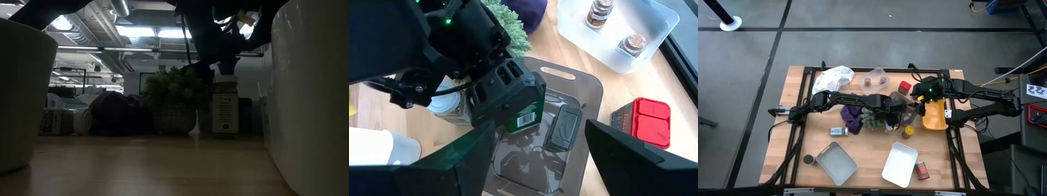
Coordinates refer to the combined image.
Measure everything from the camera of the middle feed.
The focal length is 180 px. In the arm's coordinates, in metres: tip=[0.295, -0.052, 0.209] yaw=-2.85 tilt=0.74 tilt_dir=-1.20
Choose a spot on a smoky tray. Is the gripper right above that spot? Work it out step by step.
Smoky tray: pixel (588, 86)
Going straight down, the gripper lands at: (537, 155)
Gap right in the picture: about 0.081 m
Gap up in the picture: about 0.096 m
Picture right, in the arm's axes = (cos(yaw), sin(yaw)) = (cos(-2.85), sin(-2.85)) = (-0.958, -0.287)
Picture up, in the arm's axes = (-sin(yaw), cos(yaw)) = (0.287, -0.958)
Move = gap right * picture right + gap up * picture up = 0.081 * (-0.958, -0.287) + 0.096 * (0.287, -0.958) = (-0.050, -0.115) m
Target = tip + move = (0.295, -0.052) + (-0.050, -0.115) = (0.245, -0.167) m
Distance to move = sqrt((-0.050)^2 + (-0.115)^2) = 0.125 m
Lined up (within 0.02 m)? 0.125 >= 0.02, so no
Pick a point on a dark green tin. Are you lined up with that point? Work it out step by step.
Dark green tin: pixel (525, 115)
Going straight down, the gripper lands at: (537, 155)
Gap right in the picture: about -0.018 m
Gap up in the picture: about 0.046 m
Picture right, in the arm's axes = (cos(yaw), sin(yaw)) = (cos(-2.85), sin(-2.85)) = (-0.958, -0.287)
Picture up, in the arm's axes = (-sin(yaw), cos(yaw)) = (0.287, -0.958)
Move = gap right * picture right + gap up * picture up = -0.018 * (-0.958, -0.287) + 0.046 * (0.287, -0.958) = (0.030, -0.039) m
Target = tip + move = (0.295, -0.052) + (0.030, -0.039) = (0.325, -0.091) m
Distance to move = sqrt(0.030^2 + (-0.039)^2) = 0.049 m
Lined up (within 0.02 m)? 0.049 >= 0.02, so no
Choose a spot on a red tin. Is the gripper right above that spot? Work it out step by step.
Red tin: pixel (641, 122)
Going straight down, the gripper lands at: (537, 155)
Gap right in the picture: about 0.141 m
Gap up in the picture: about 0.036 m
Picture right, in the arm's axes = (cos(yaw), sin(yaw)) = (cos(-2.85), sin(-2.85)) = (-0.958, -0.287)
Picture up, in the arm's axes = (-sin(yaw), cos(yaw)) = (0.287, -0.958)
Move = gap right * picture right + gap up * picture up = 0.141 * (-0.958, -0.287) + 0.036 * (0.287, -0.958) = (-0.125, -0.075) m
Target = tip + move = (0.295, -0.052) + (-0.125, -0.075) = (0.170, -0.127) m
Distance to move = sqrt((-0.125)^2 + (-0.075)^2) = 0.146 m
Lined up (within 0.02 m)? 0.146 >= 0.02, so no
